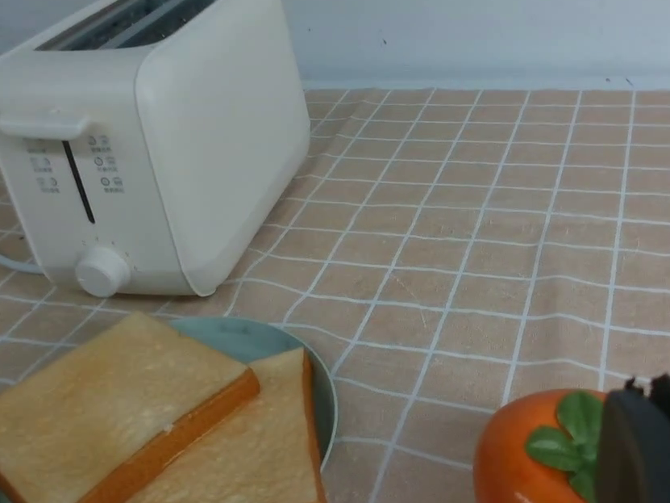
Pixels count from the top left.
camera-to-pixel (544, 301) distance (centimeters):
45
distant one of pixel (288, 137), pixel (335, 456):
pixel (288, 137)
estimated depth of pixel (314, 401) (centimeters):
39
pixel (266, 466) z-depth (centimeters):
33
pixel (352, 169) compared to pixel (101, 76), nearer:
pixel (101, 76)
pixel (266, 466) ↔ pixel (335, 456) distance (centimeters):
5
